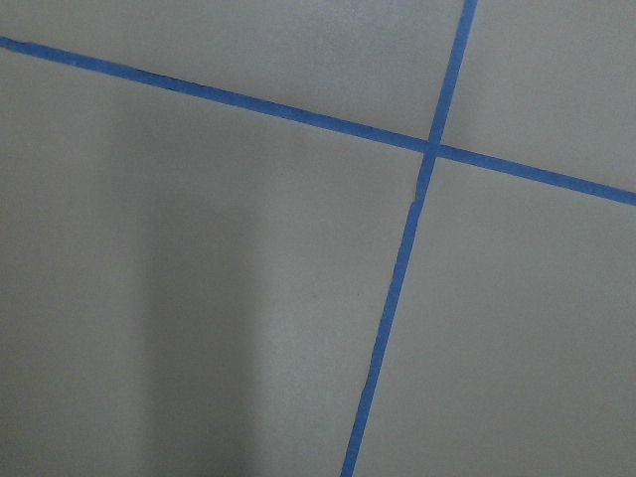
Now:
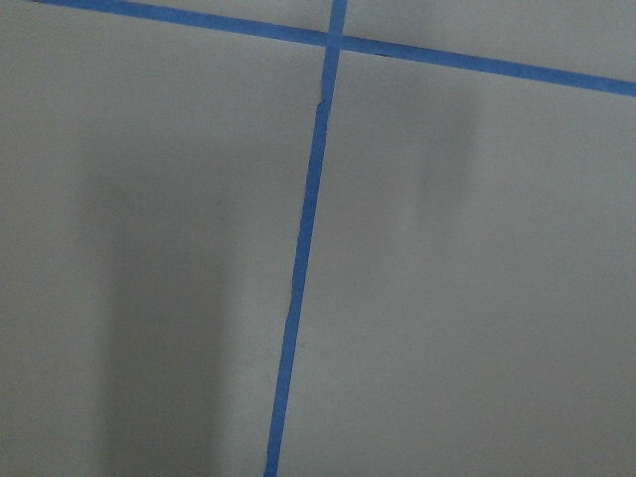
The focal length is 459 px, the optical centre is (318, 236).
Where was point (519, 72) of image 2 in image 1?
[592, 189]
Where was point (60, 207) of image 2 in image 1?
[171, 272]
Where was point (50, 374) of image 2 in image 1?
[145, 419]
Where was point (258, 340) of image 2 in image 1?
[335, 405]
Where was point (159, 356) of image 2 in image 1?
[244, 411]
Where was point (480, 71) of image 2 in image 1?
[558, 185]
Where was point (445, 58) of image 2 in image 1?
[529, 171]
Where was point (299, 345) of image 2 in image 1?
[370, 413]
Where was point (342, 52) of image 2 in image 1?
[438, 158]
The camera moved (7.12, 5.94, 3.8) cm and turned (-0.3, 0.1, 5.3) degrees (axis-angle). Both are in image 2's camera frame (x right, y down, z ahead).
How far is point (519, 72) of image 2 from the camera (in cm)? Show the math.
In image 1: (592, 189)
Lens distortion: small
Corrected for the turn = (592, 189) rotated by (0.3, -0.1, -5.3) degrees = (585, 162)
Shift in y = 162 - 72 = 90 px
Pixels from centre = 162 - 236 = -74 px
Depth = (focal length · move down - pixels from centre · move ahead) / shift = (459 · 5.94 - (-74) · 3.8) / 90 = (2726.46 - (-281.2)) / 90 = 3007.66 / 90 = 33.4 cm
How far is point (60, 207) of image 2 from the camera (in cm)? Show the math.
In image 1: (171, 272)
Lens distortion: small
Corrected for the turn = (171, 272) rotated by (0.3, -0.1, -5.3) degrees = (174, 283)
Shift in x = 174 - 60 = 114 px
Pixels from centre = 174 - 318 = -144 px
Depth = (focal length · move right - pixels from centre · move ahead) / shift = (459 · 7.12 - (-144) · 3.8) / 114 = (3268.08 - (-547.2)) / 114 = 3815.28 / 114 = 33.5 cm
